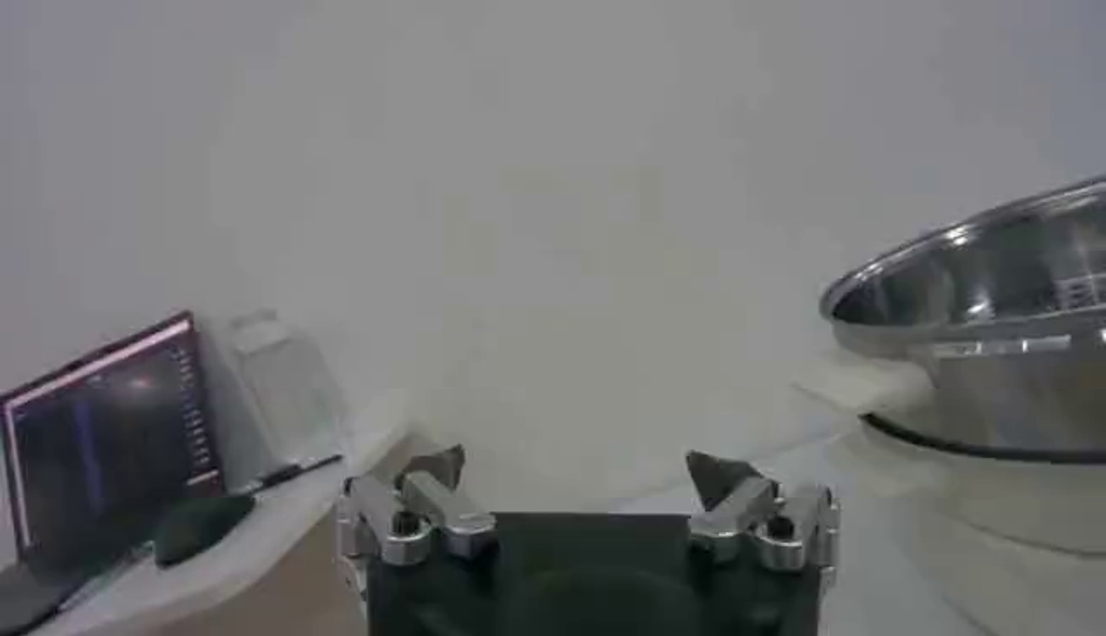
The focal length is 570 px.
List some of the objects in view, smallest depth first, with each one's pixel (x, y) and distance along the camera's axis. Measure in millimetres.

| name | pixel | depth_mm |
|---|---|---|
| stainless steel pot | [1003, 308] | 438 |
| black computer mouse | [196, 526] | 525 |
| black pen | [286, 472] | 680 |
| clear plastic container | [298, 405] | 758 |
| black laptop | [102, 445] | 812 |

